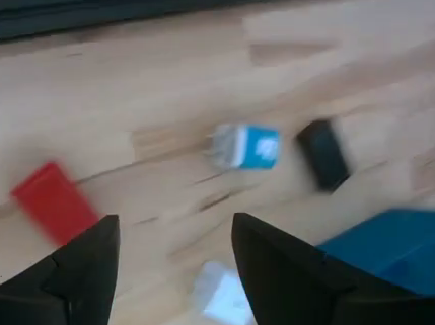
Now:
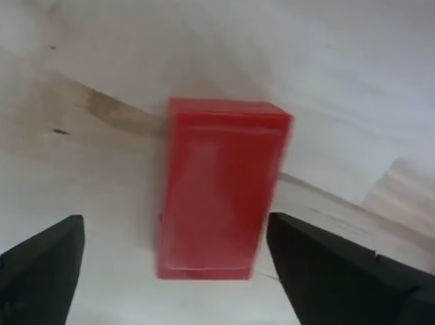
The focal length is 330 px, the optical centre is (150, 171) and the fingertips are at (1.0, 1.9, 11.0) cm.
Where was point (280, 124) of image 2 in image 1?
[49, 167]
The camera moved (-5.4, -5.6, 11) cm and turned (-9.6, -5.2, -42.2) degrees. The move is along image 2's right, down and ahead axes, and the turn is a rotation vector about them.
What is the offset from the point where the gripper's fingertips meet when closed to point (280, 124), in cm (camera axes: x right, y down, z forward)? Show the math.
Match in image 1: (49, 167)
Lens distortion: small
Without the rotation = (49, 167) rotated by (9.6, 5.2, 42.2) degrees = (124, 59)
Shift in x = 124 - 280 = -156 px
Pixels from centre = 124 - 150 = -26 px
Depth = (focal length · move right - pixels from centre · move ahead) / shift = (330 · (-5.4) - (-26) · 11) / (-156) = (-1782 - (-286)) / (-156) = -1496 / (-156) = 9.6 cm
Right of the camera = (x - centre x) · depth / focal length = (280 - 150) · 9.6 / 330 = 3.8 cm
Down from the camera = (y - centre y) · depth / focal length = (124 - 171) · 9.6 / 330 = -1.4 cm
From the fingertips = (right, down, depth) - fingertips = (3.8, -1.4, 9.6) - (1.0, 1.9, 11.0) = (2.8, -3.3, -1.4) cm
Between the fingers? no
